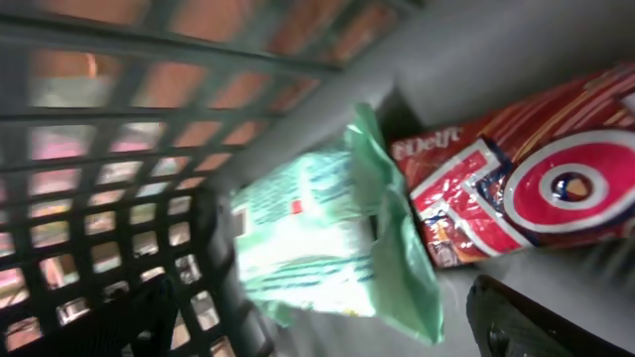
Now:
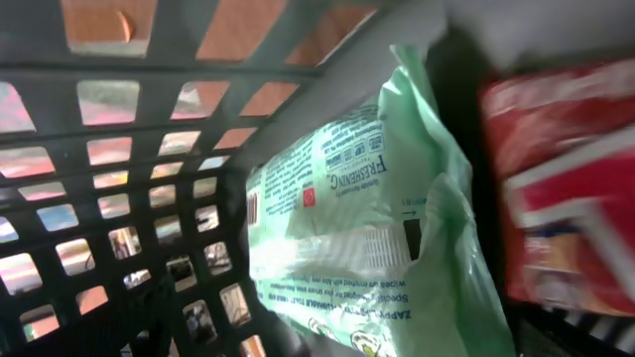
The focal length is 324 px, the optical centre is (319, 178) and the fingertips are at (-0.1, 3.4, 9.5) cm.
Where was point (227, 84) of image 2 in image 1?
[220, 123]
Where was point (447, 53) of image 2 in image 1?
[391, 106]
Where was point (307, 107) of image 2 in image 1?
[273, 138]
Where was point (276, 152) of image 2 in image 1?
[258, 174]
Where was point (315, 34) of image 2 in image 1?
[283, 90]
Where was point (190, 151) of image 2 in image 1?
[179, 172]
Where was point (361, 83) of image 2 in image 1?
[322, 123]
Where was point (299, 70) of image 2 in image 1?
[272, 114]
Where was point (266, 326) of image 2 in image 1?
[234, 326]
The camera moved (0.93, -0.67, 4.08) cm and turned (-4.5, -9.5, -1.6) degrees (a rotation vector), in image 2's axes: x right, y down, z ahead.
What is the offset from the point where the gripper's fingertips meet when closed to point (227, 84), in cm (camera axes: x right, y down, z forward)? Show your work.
Match in image 1: (220, 123)
Lens distortion: small
Without the rotation = (220, 123) rotated by (4.5, 9.5, 1.6) degrees = (277, 97)
Shift in x = 277 - 227 = 50 px
Pixels from centre = 277 - 319 = -42 px
Depth = (focal length · move right - pixels from centre · move ahead) / shift = (324 · 0.93 - (-42) · 4.08) / 50 = (301.32 - (-171.36)) / 50 = 472.68 / 50 = 9.5 cm
Right of the camera = (x - centre x) · depth / focal length = (227 - 319) · 9.5 / 324 = -2.7 cm
Down from the camera = (y - centre y) · depth / focal length = (84 - 178) · 9.5 / 324 = -2.8 cm
Offset = (right, down, depth) - fingertips = (-2.7, -2.8, 9.5) - (-0.1, 3.4, 9.5) = (-2.6, -6.2, 0.0) cm
Between the fingers? no
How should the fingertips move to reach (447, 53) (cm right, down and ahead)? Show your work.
Match in image 1: (391, 106)
Lens distortion: small
Without the rotation = (391, 106) rotated by (4.5, 9.5, 1.6) degrees = (455, 77)
Shift in y = 77 - 53 = 24 px
Pixels from centre = 77 - 178 = -101 px
Depth = (focal length · move down - pixels from centre · move ahead) / shift = (324 · (-0.67) - (-101) · 4.08) / 24 = (-217.08 - (-412.08)) / 24 = 195 / 24 = 8.1 cm
Right of the camera = (x - centre x) · depth / focal length = (447 - 319) · 8.1 / 324 = 3.2 cm
Down from the camera = (y - centre y) · depth / focal length = (53 - 178) · 8.1 / 324 = -3.1 cm
Offset = (right, down, depth) - fingertips = (3.2, -3.1, 8.1) - (-0.1, 3.4, 9.5) = (3.3, -6.5, -1.4) cm
Between the fingers? no
